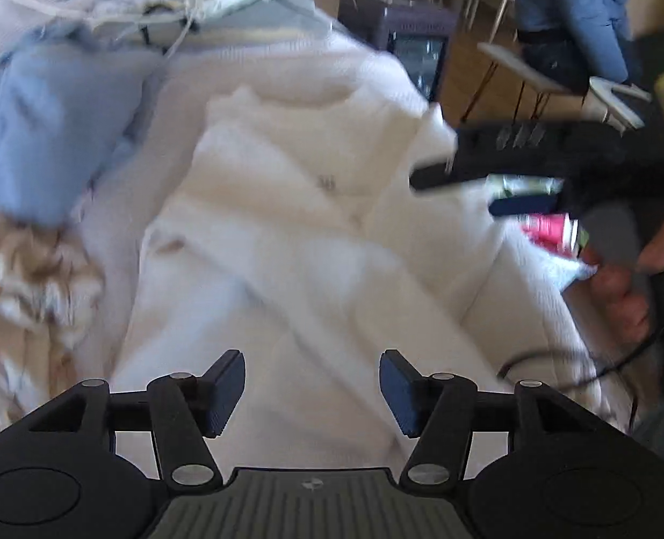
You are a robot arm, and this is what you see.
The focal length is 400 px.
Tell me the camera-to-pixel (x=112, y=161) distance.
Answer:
330 millimeters
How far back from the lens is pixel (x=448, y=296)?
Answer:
286 millimeters
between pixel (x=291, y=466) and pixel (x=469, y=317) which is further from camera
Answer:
pixel (x=469, y=317)
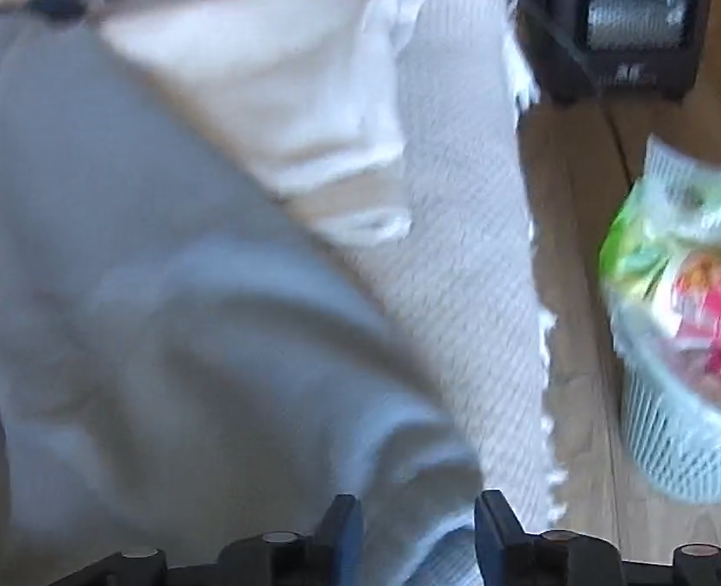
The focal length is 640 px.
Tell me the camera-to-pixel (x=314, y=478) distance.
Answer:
238 millimeters
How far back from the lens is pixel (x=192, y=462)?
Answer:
248 millimeters
